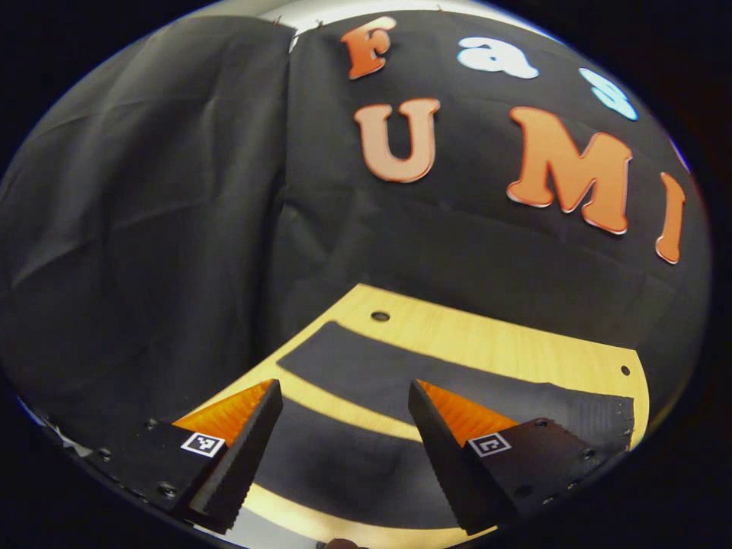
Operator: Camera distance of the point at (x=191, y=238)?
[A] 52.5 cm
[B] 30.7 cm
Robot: A
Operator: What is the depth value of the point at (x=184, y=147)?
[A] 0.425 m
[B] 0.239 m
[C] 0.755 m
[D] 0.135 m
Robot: A
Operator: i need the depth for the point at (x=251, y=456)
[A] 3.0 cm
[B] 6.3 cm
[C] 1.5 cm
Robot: B
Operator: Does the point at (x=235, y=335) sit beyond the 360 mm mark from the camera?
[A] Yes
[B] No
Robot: A
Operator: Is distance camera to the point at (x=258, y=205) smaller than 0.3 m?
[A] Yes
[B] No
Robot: B
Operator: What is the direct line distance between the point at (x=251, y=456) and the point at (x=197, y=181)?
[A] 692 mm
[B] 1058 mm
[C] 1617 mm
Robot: A
